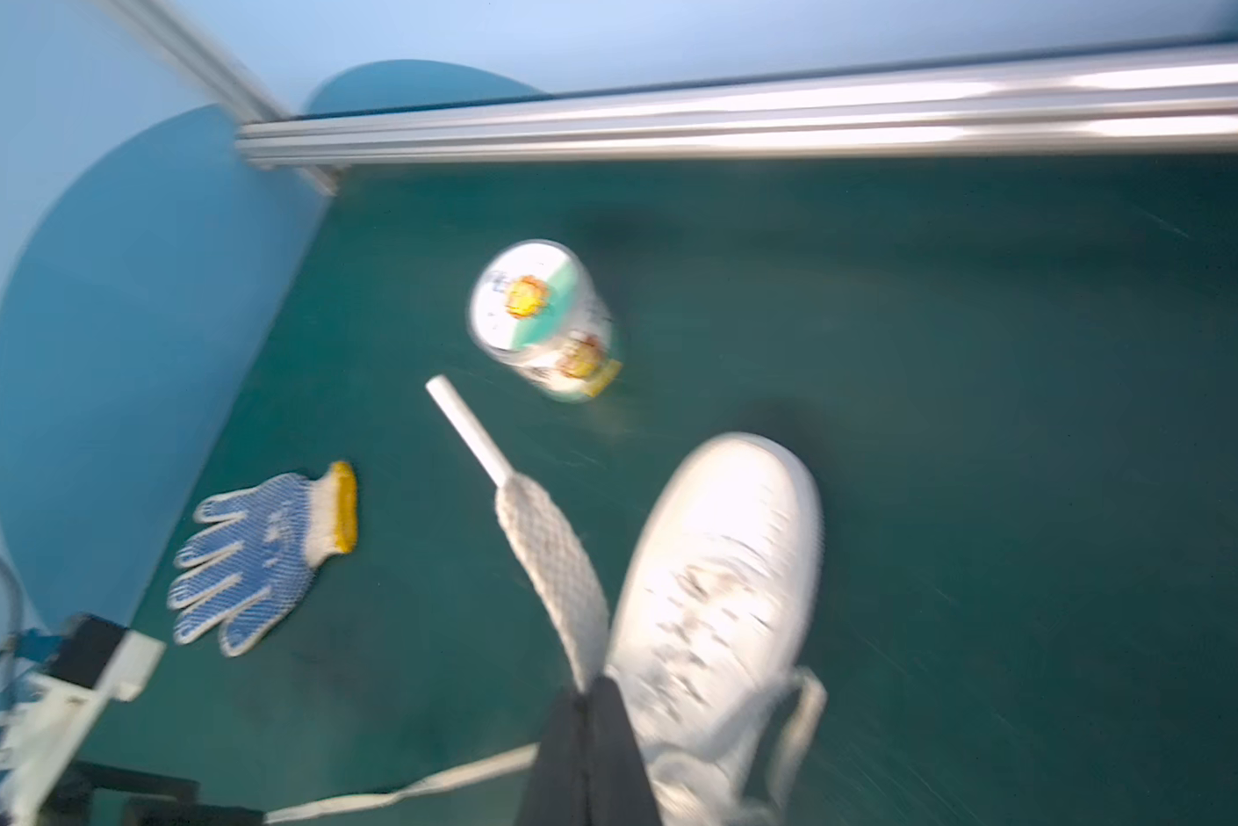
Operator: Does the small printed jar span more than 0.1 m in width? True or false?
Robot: false
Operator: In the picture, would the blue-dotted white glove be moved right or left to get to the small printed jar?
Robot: right
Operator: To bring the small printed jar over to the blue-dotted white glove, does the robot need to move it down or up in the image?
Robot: down
